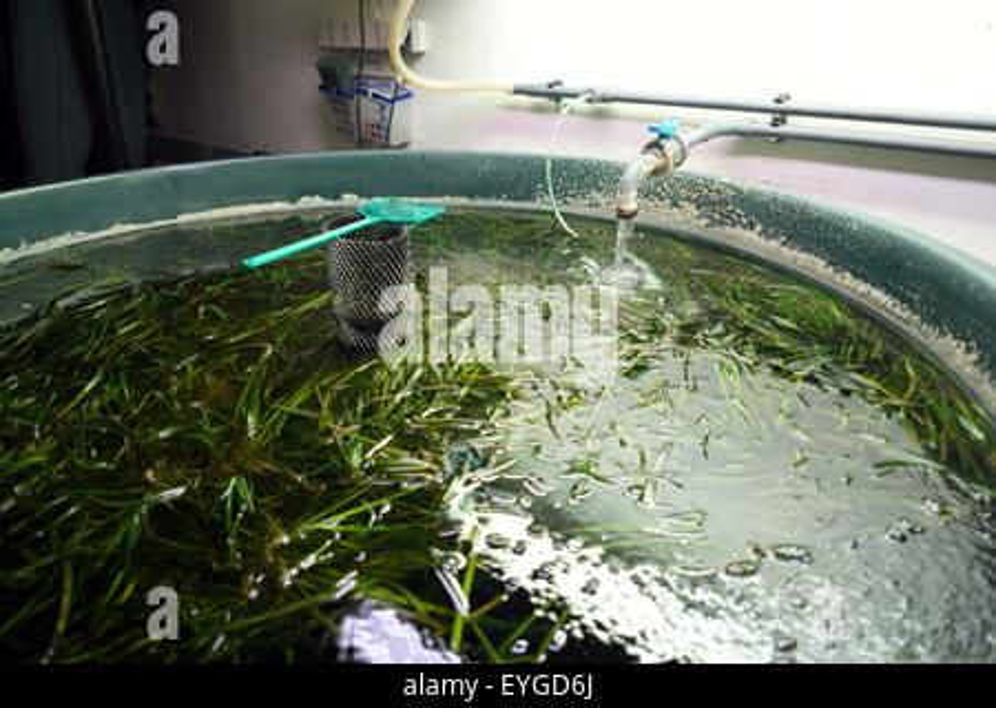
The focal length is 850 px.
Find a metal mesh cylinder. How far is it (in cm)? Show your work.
Position in the image: (368, 284)
Opposite edges: (357, 217), (372, 350)
Apparent size = sqrt((372 - 357)**2 + (350 - 217)**2) = 134 px
Real size ~ 18.8 cm
Distance = focal length * real size / apparent size = 850 * 18.8 / 134 = 119.3 cm
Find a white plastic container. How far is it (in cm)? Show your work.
Position in the image: (375, 111)
Opposite edges: (322, 91), (410, 122)
Apparent size = sqrt((410 - 322)**2 + (122 - 91)**2) = 93 px
Real size ~ 25.9 cm
Distance = focal length * real size / apparent size = 850 * 25.9 / 93 = 236.7 cm
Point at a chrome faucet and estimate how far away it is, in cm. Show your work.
Position in the image: (649, 167)
Opposite edges: (616, 217), (678, 122)
Apparent size = sqrt((678 - 616)**2 + (217 - 122)**2) = 113 px
Real size ~ 18.5 cm
Distance = focal length * real size / apparent size = 850 * 18.5 / 113 = 139.2 cm
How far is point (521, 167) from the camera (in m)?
1.712
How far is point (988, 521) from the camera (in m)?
0.934
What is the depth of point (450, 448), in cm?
102.9
